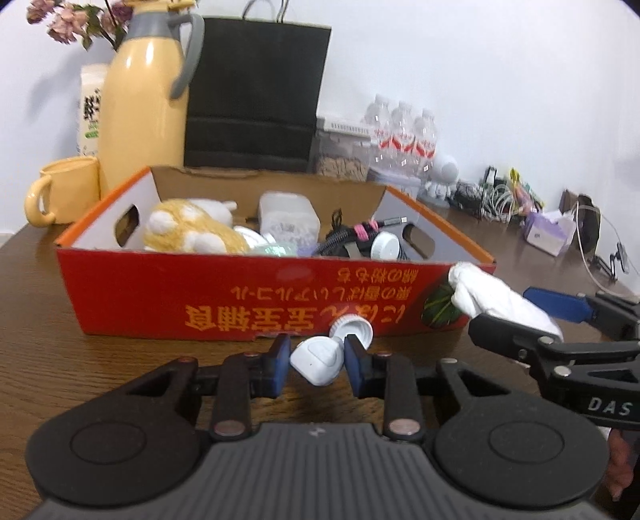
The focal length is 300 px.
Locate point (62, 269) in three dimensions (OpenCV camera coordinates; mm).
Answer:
(-157, 1, 134)

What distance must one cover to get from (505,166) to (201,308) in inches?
37.15

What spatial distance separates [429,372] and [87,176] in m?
0.44

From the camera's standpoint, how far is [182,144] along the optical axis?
38.6 centimetres

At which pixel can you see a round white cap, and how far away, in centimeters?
[386, 246], 23.7 centimeters

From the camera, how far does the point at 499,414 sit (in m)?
0.06

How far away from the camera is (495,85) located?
0.62 m

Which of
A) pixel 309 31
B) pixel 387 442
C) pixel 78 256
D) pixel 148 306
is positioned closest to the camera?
pixel 387 442

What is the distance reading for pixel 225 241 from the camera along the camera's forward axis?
21.6 centimetres

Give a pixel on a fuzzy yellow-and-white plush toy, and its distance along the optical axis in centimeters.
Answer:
(192, 228), 22.2 centimeters

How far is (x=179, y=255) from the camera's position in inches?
5.87

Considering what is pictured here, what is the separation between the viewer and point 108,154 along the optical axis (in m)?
0.31

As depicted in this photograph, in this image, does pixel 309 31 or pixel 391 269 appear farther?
pixel 309 31

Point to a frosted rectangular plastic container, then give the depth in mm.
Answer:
[288, 218], 317 mm

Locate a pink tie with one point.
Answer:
(361,231)

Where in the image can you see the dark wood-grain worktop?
[48,360]

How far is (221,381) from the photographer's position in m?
0.08

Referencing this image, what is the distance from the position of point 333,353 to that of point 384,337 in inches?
3.74

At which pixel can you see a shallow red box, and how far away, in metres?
(224, 296), 0.171 metres

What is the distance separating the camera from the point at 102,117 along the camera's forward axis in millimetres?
293

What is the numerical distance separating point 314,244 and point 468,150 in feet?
2.12

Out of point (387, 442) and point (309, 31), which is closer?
point (387, 442)

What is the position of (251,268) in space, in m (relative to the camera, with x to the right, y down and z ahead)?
(-0.037, 0.000, 0.164)
